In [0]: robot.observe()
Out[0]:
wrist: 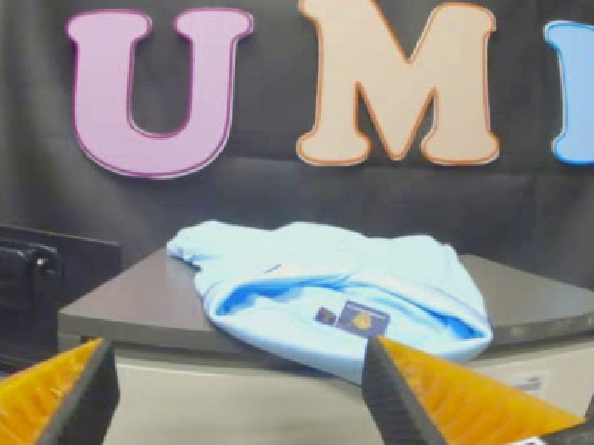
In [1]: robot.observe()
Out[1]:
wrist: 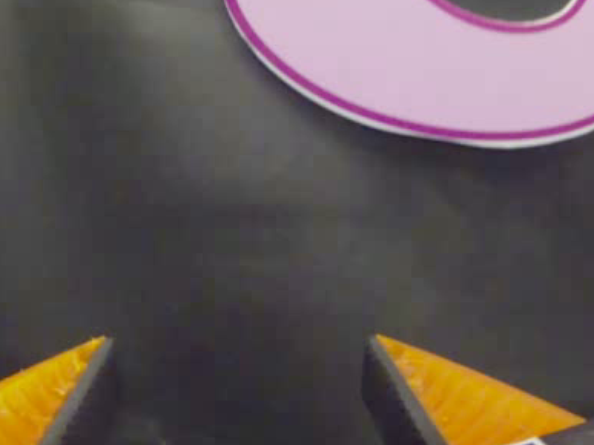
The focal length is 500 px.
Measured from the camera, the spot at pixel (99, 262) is 285 millimeters away.
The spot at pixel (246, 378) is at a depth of 311 millimeters.
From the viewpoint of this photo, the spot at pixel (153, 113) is 255 millimeters away.
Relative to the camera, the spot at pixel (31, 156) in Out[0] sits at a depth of 746 millimeters.
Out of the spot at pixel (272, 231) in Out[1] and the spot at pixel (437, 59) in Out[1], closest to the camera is the spot at pixel (437, 59) in Out[1].
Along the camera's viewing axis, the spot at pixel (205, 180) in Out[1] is 268 millimeters out.
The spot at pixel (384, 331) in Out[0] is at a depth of 294 millimeters.
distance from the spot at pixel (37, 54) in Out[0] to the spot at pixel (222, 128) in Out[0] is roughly 358 millimeters
